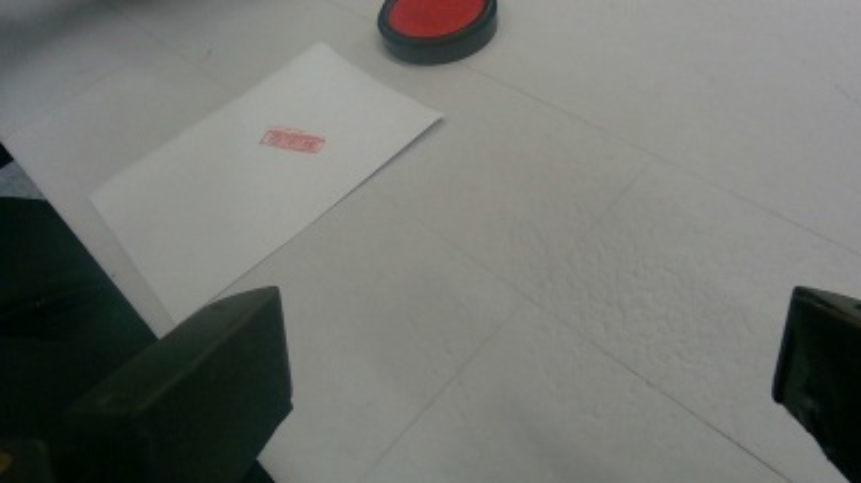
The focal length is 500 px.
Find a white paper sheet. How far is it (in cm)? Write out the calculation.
Location: (211, 202)
Edges: (133, 259), (371, 81)
Span in pixels = sqrt((371 - 133)**2 + (259 - 81)**2) = 297 px
True span ~ 14.7 cm
Depth = focal length * true span / span in pixels = 500 * 14.7 / 297 = 24.7 cm
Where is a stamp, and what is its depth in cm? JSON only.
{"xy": [285, 138], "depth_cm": 25.7}
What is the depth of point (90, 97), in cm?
29.5
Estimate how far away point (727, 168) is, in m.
0.22
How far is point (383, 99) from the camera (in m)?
0.26
